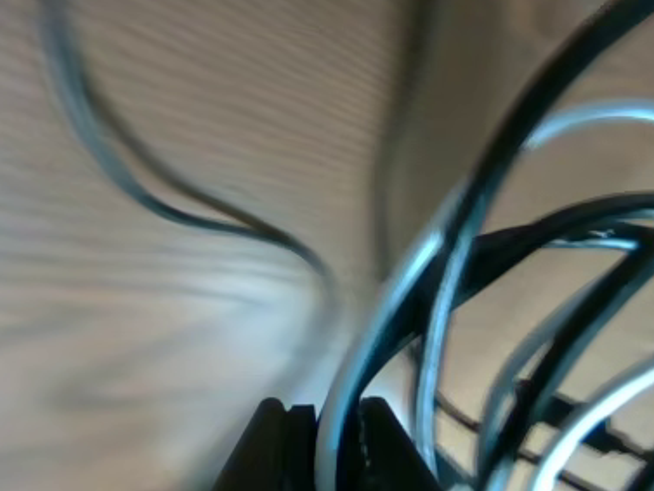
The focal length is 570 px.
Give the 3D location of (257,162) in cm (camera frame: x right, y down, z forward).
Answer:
(-2.7, -3.3, 22.0)

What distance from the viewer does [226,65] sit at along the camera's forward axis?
17.9 cm

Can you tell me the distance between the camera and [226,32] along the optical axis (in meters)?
0.17

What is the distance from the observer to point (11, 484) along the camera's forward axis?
243 millimetres

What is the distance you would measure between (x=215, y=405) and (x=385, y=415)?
0.26 m

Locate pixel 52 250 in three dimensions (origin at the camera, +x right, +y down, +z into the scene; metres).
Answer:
(-0.088, 0.002, 0.179)

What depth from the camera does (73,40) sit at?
0.14 m

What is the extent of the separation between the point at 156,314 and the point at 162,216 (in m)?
0.05

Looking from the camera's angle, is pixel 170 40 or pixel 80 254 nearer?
pixel 170 40

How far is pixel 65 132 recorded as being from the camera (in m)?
0.16

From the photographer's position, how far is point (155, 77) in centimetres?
16.4

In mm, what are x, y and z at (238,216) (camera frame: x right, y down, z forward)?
(-37, -12, 233)

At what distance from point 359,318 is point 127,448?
0.17 m

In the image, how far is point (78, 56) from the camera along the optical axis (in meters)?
0.14

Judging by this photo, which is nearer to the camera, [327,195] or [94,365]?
[94,365]

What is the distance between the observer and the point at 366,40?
218 mm

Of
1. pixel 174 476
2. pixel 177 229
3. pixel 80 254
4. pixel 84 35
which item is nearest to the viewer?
pixel 84 35

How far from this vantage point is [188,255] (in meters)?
0.23

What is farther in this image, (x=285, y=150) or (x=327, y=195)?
(x=327, y=195)

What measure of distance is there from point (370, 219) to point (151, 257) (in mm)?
137

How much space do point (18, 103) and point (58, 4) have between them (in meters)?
0.03

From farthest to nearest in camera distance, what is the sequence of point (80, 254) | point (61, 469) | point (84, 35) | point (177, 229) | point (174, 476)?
point (174, 476), point (61, 469), point (177, 229), point (80, 254), point (84, 35)

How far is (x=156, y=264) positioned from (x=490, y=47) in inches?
7.73
